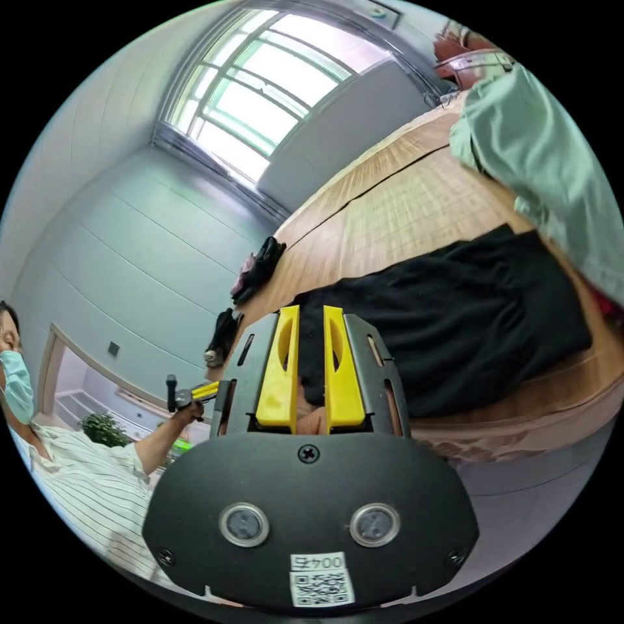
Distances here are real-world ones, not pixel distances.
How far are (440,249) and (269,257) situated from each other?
0.961 metres

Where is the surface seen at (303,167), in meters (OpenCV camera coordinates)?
(-0.146, -1.938, 1.920)

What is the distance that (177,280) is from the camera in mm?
1736

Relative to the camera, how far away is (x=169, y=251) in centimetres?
169.7

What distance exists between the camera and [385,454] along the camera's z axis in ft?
0.139

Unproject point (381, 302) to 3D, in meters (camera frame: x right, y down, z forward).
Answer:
(0.120, -0.022, 0.311)

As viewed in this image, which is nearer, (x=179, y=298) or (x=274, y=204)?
(x=179, y=298)

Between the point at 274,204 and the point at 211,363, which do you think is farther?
the point at 274,204

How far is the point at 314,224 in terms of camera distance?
97.1 centimetres

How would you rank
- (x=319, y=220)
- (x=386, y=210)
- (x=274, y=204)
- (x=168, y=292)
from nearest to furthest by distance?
(x=386, y=210) < (x=319, y=220) < (x=168, y=292) < (x=274, y=204)

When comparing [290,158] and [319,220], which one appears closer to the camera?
[319,220]

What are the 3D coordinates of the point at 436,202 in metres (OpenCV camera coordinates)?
(0.293, -0.270, 0.326)

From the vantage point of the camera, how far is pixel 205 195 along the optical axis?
205.7 centimetres

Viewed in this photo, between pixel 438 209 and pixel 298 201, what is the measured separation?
2594mm

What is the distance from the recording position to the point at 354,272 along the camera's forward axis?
451 millimetres

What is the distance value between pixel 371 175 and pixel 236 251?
2119mm

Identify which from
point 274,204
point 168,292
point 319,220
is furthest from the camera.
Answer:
point 274,204

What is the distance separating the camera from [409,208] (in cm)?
39.4

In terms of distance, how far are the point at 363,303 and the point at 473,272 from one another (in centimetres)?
20.4

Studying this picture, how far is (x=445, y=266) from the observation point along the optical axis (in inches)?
8.65

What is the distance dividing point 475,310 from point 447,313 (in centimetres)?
3.9

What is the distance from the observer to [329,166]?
6.010 ft

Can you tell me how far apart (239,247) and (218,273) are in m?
0.516
